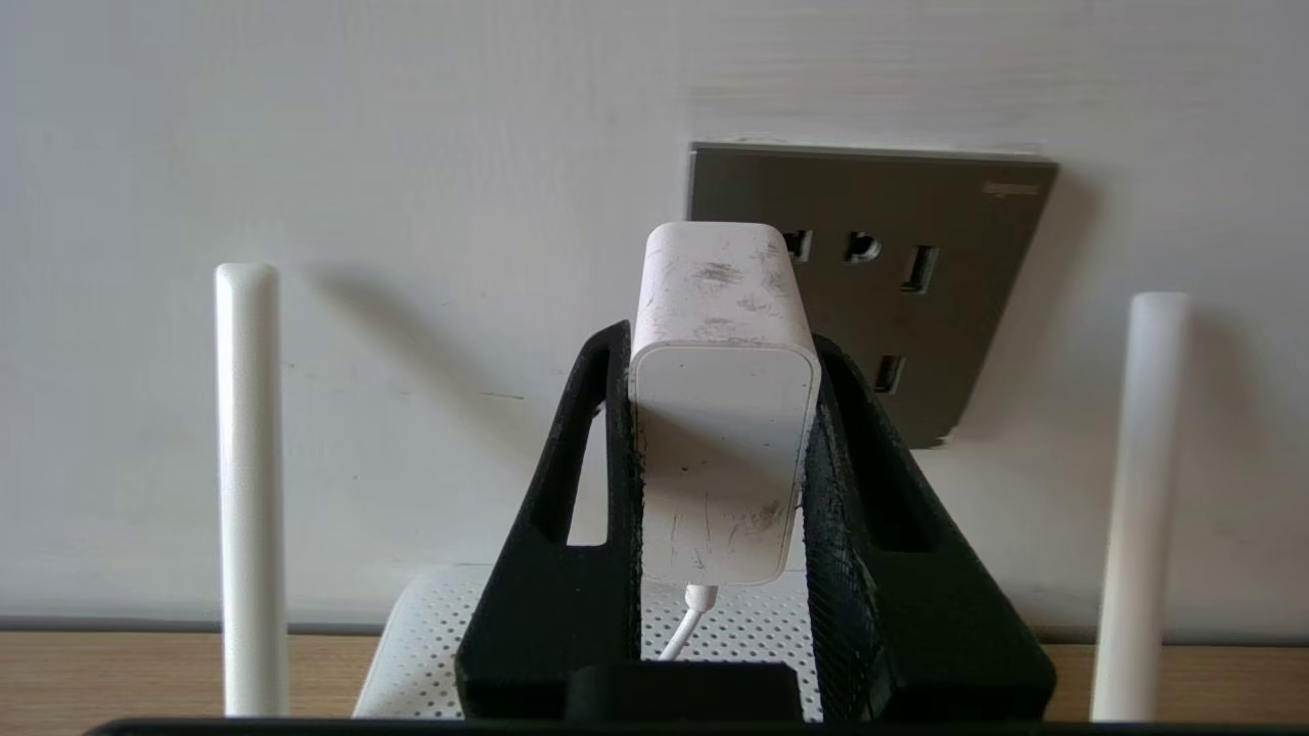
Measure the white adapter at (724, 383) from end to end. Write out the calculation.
True size ~ 7.0 cm
Endpoints: (719, 584), (729, 223)
Size in the image = sqrt((729 - 719)**2 + (584 - 223)**2) = 361 px
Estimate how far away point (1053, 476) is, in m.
0.23
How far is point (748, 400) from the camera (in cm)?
10.4
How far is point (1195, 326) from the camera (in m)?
0.20
